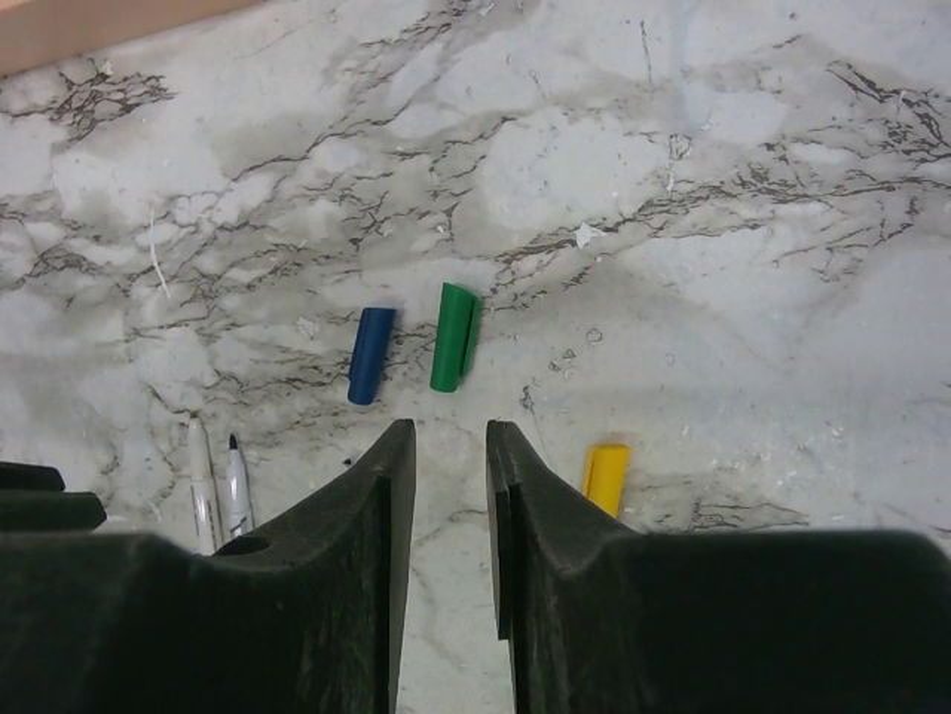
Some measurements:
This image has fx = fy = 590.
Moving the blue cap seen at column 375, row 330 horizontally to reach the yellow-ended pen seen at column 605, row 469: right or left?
Right
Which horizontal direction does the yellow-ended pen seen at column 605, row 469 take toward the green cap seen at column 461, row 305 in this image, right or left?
Left
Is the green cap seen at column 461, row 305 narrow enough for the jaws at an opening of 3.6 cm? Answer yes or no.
Yes
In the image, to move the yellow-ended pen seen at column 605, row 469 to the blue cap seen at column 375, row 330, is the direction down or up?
Up
